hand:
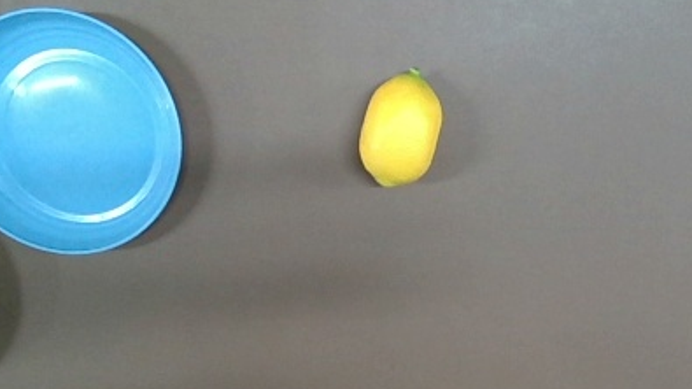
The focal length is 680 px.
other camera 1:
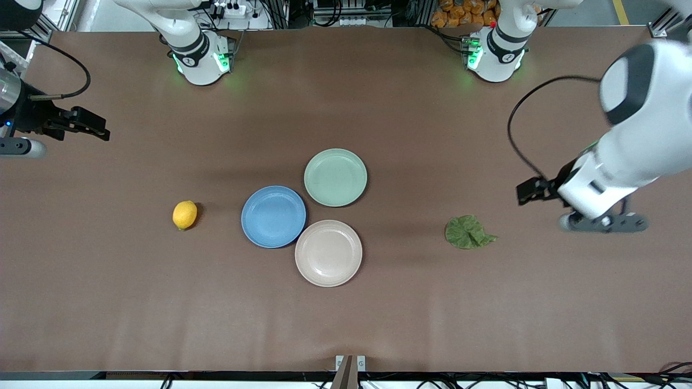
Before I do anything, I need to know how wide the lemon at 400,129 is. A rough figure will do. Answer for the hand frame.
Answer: Approximately 0.06 m.
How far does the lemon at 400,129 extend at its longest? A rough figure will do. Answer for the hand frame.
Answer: It comes to about 0.10 m.
